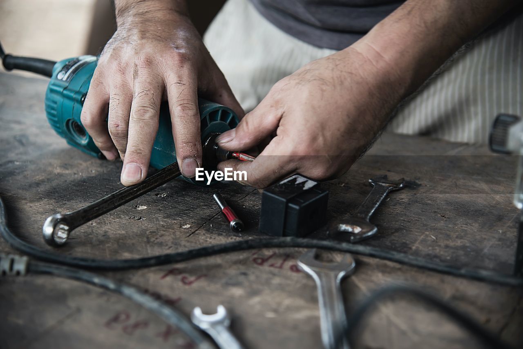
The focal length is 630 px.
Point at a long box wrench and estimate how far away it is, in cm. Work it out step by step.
Location: (125, 194)
Endpoints: (43, 235), (247, 155)
Size in the image = sqrt((247 - 43)^2 + (235 - 155)^2) = 219 px
True size: about 21.0 cm
Distance from the camera = focal length * true size / size in the image = 630 * 21.0 / 219 = 60.4 cm
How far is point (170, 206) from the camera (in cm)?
66.9
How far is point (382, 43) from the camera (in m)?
0.671
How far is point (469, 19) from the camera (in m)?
0.711
